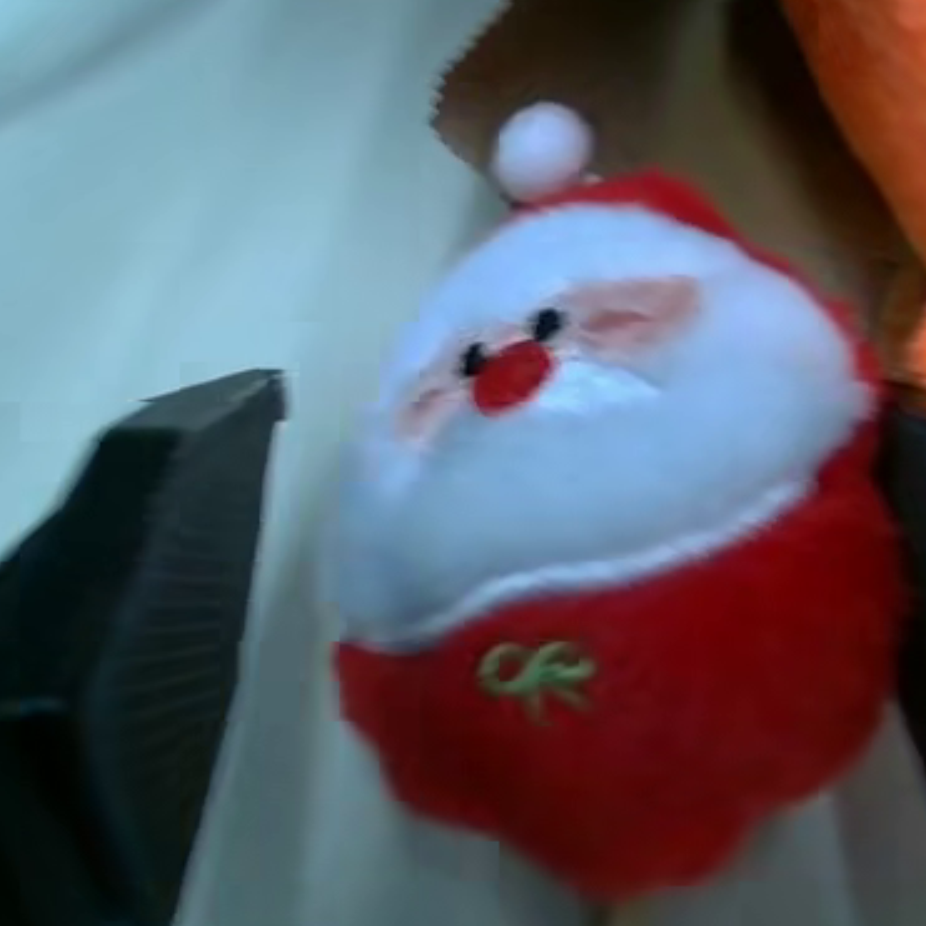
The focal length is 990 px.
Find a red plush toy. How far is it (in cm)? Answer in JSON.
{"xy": [617, 587], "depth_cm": 8.1}
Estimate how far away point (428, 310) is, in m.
0.11
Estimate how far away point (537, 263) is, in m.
0.10
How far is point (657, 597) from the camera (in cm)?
7.9
